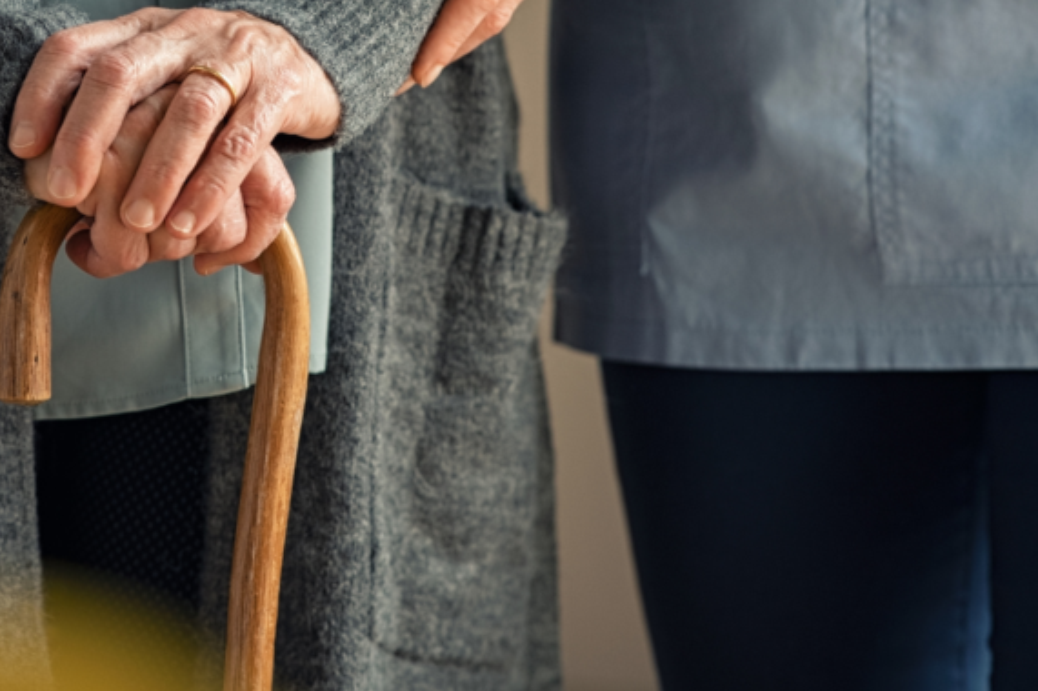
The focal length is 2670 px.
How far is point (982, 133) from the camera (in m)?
1.101
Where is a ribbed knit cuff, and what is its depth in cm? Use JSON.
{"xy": [329, 19], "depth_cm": 96.7}
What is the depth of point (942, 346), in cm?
111.1
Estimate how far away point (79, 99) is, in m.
0.916
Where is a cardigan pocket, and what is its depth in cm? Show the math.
Location: (462, 431)
Edges: (453, 659), (469, 204)
Span in pixels = √((469 − 453)² + (659 − 204)²) = 455 px
True span ≈ 19.2 cm
Distance = focal length × true span ÷ span in pixels = 2670 × 19.2 ÷ 455 = 112.7 cm
